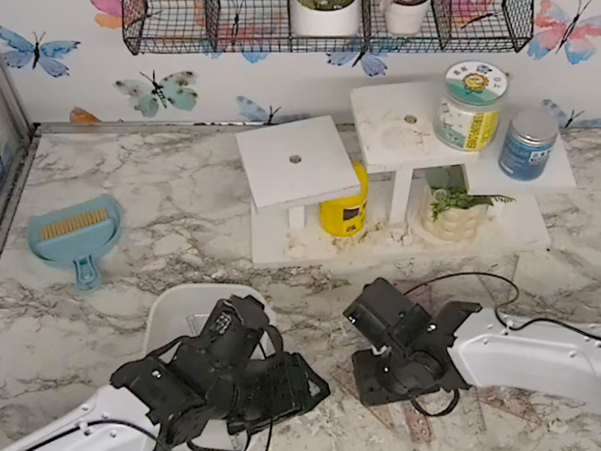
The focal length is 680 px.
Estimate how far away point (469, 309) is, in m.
0.682
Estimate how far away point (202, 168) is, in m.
1.183
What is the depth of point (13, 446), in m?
0.504
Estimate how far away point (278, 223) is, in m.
1.076
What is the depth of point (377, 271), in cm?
105.2
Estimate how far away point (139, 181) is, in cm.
116.1
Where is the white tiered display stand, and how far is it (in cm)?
(388, 189), 103.0 cm
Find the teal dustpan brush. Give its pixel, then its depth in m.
(76, 234), 1.068 m
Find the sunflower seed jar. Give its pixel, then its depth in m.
(468, 121), 0.845 m
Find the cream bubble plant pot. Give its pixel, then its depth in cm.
(455, 216), 100.4 cm
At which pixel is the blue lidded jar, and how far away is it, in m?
(531, 133), 0.894 m
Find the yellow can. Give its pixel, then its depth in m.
(343, 217), 1.019 m
